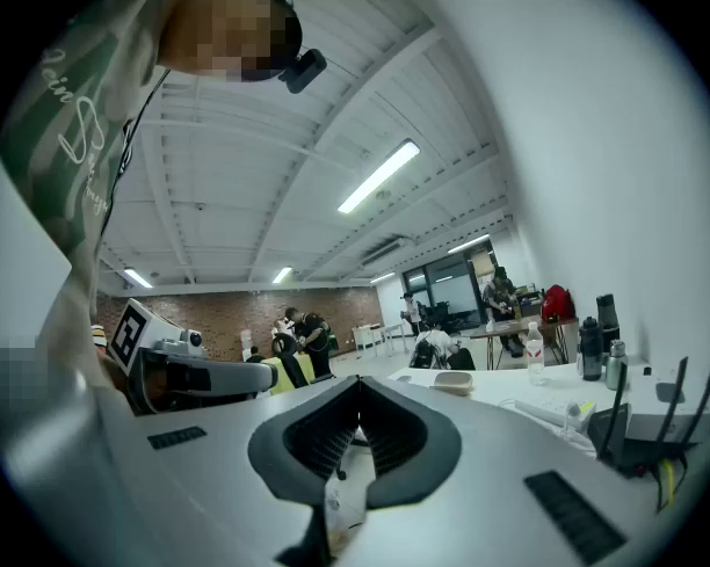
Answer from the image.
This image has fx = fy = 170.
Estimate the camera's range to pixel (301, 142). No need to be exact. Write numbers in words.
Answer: one hundred forty-nine centimetres
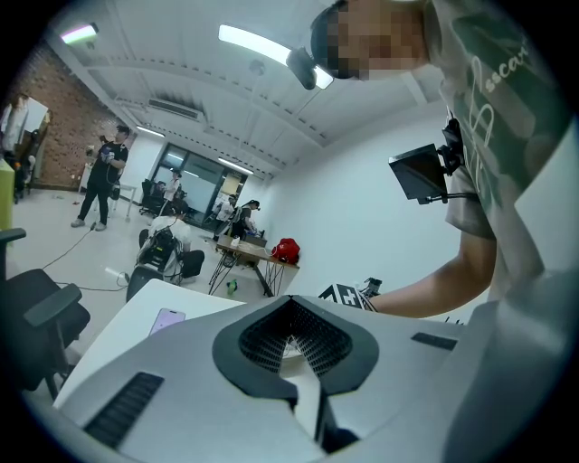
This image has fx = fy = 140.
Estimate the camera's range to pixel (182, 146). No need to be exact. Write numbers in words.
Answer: three hundred forty-two centimetres
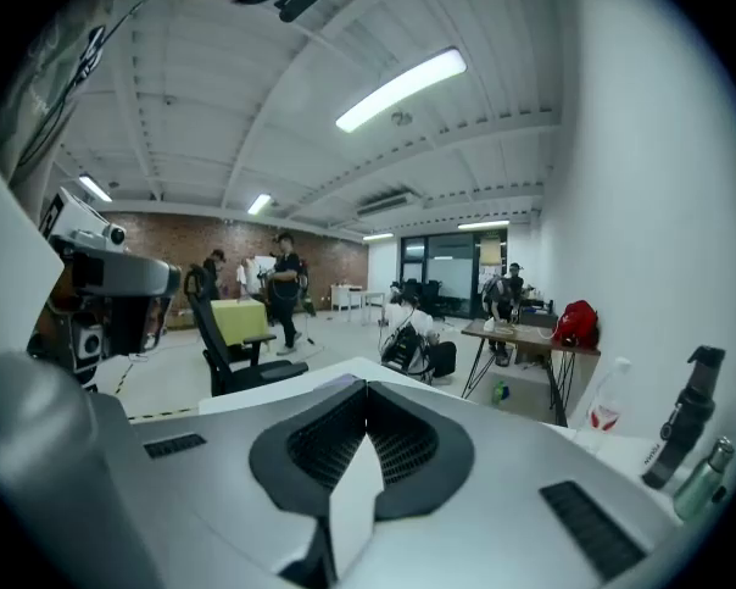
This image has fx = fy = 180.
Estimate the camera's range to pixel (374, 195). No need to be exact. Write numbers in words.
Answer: three hundred fifty-nine centimetres
